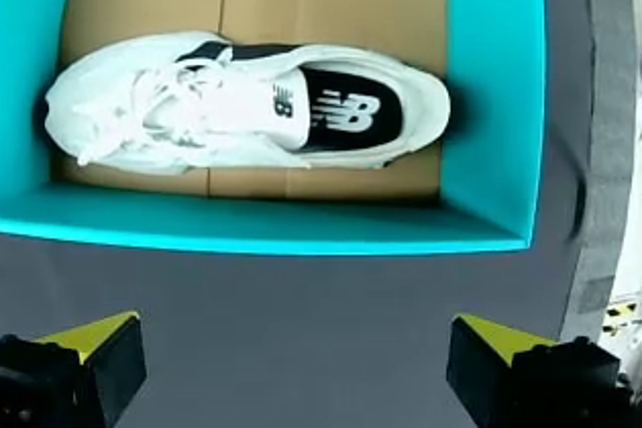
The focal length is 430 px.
[request] If the picture were reflected across its vertical centre line, is the shoe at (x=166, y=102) then to the right or left of the black insole?
A: right B: left
[reply] A
[request] If a finger tracing straight across the picture must touch the shoe before the black insole, does it start from the right or left?
A: left B: right
[reply] A
